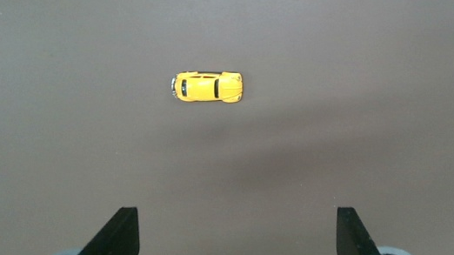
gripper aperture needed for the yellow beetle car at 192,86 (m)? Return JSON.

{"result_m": 0.046}

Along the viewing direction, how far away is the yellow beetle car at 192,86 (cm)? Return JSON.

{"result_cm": 51.0}

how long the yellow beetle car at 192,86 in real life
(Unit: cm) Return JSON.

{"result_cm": 11.0}

